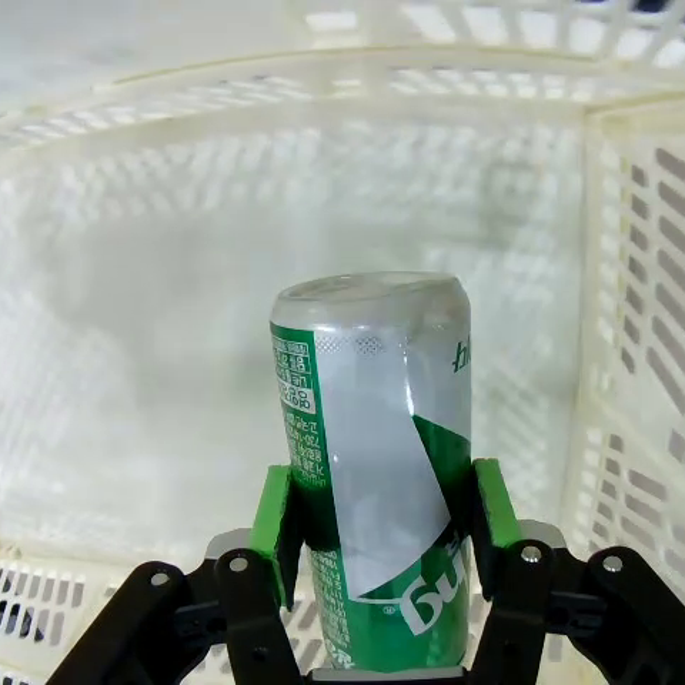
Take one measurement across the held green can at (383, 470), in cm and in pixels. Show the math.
Physical size: about 4.6 cm
Endpoints: (291, 472), (470, 470)
Size in pixels = sqrt((470 - 291)^2 + (472 - 470)^2) = 179 px
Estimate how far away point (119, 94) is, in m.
0.12
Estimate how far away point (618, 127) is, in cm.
17.3
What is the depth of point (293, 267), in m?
0.21
